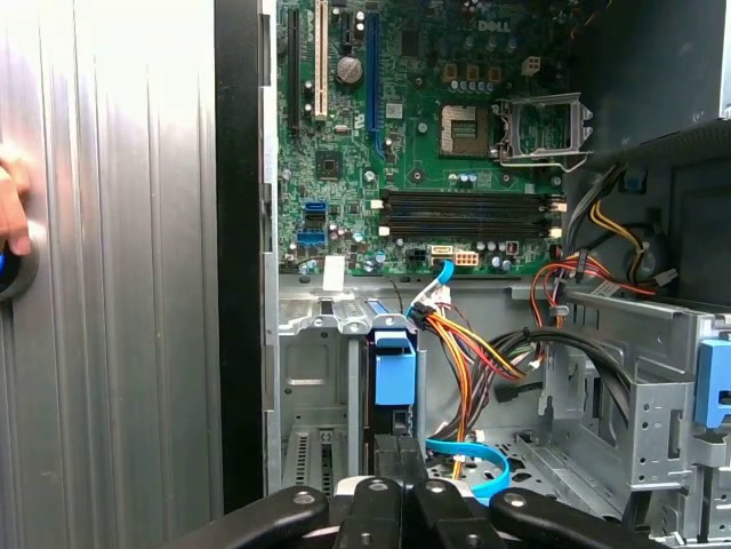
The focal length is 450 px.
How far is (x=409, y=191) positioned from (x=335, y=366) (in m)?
0.160

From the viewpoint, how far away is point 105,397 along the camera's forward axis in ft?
1.237

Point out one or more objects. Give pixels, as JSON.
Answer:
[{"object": "blue ribbon cable", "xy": [500, 461]}]

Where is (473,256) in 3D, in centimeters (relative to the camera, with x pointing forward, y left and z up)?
(36.9, -8.8, 1.9)

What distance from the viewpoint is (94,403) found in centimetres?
37.6

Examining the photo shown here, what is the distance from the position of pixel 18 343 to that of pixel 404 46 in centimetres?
39.5

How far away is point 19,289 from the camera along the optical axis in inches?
14.08

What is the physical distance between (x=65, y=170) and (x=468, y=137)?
0.326m

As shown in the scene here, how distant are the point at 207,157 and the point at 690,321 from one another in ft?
1.170

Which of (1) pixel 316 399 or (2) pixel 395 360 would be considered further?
(1) pixel 316 399

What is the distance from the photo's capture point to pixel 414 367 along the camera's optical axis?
0.234 meters

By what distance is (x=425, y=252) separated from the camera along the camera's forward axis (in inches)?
14.32

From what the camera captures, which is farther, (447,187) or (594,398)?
(594,398)

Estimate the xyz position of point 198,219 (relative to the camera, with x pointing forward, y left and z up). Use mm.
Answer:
(374, 139, 51)

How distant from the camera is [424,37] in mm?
359

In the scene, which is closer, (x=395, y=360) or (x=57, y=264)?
(x=395, y=360)

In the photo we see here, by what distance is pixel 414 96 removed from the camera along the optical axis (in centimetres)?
36.2

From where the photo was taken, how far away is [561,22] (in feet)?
1.196
